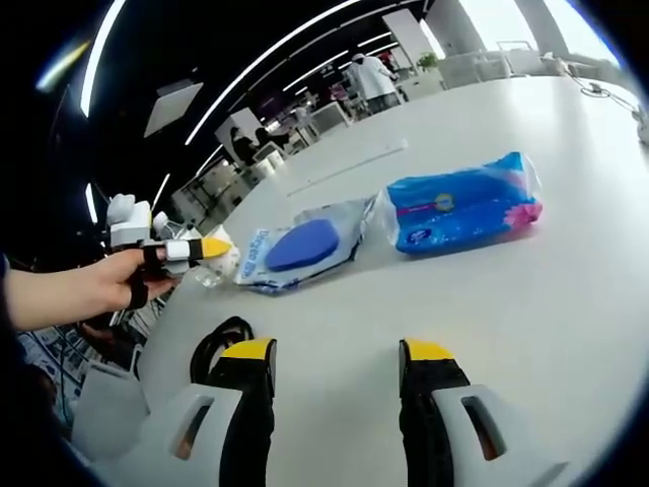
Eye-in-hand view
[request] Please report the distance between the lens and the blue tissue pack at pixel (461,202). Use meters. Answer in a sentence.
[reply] The blue tissue pack at pixel (461,202) has a depth from the camera of 0.160 m.
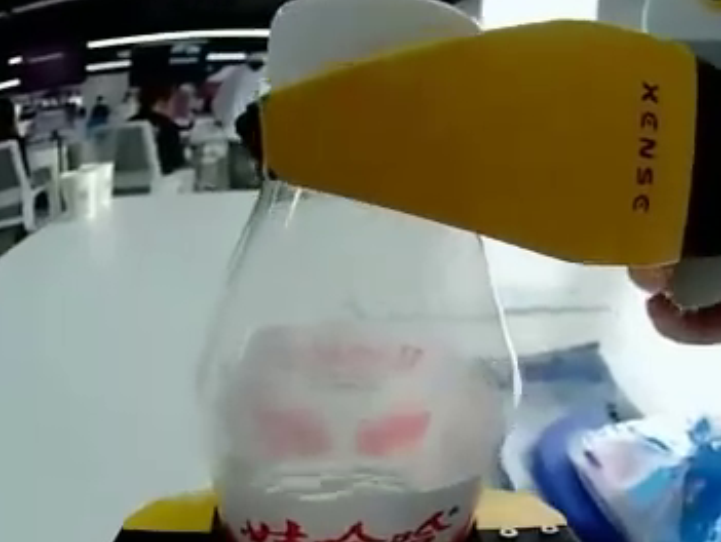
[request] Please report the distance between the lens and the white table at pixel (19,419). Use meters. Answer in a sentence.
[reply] The white table at pixel (19,419) has a depth from the camera of 0.191 m.
